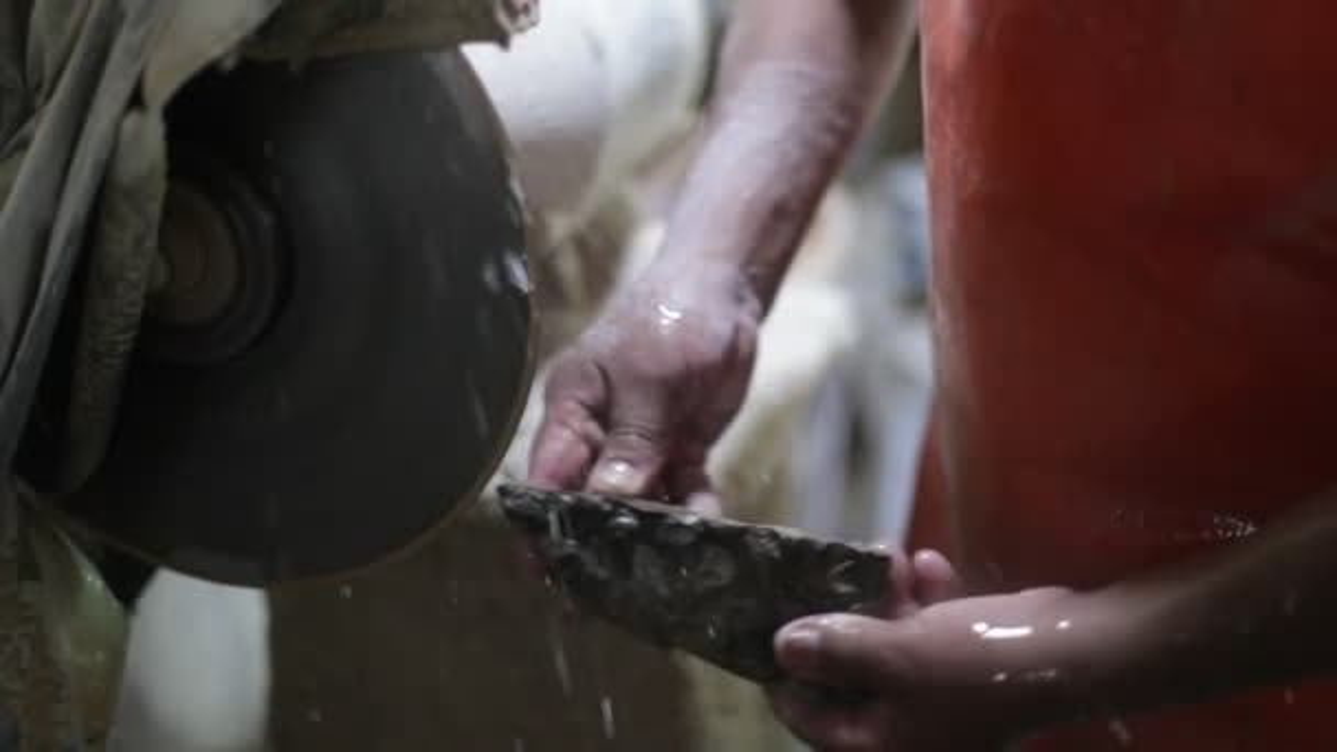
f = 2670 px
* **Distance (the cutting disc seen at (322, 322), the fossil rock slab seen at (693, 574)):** 26 cm.
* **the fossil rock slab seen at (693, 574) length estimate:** 20 cm.
